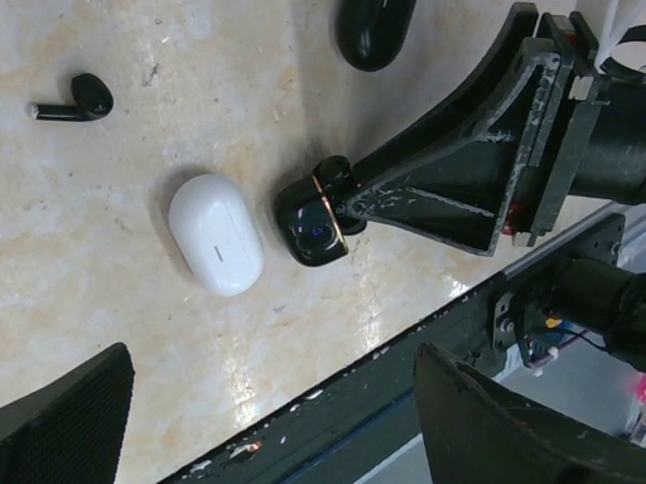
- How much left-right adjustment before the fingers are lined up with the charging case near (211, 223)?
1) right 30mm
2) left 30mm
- 2
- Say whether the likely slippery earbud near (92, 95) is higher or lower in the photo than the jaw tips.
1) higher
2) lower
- 1
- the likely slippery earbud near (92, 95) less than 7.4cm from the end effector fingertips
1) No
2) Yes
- 1
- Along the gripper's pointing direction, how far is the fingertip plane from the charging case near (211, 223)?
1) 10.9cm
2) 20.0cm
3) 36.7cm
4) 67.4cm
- 1
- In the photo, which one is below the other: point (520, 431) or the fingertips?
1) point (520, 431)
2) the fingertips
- 1
